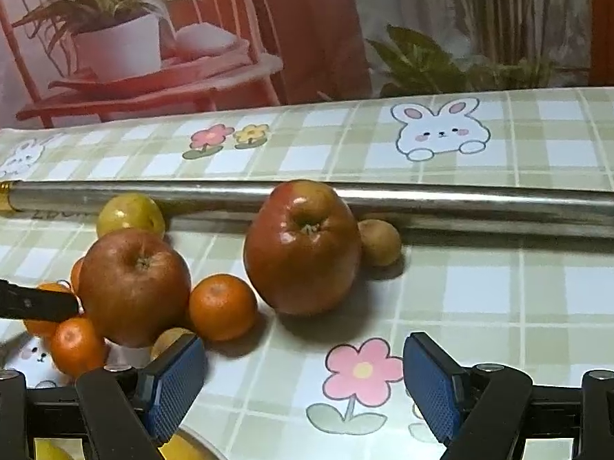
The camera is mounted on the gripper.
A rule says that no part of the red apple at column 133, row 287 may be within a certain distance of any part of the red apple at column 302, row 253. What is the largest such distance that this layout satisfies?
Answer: approx. 34 mm
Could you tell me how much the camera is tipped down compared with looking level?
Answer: approx. 41°
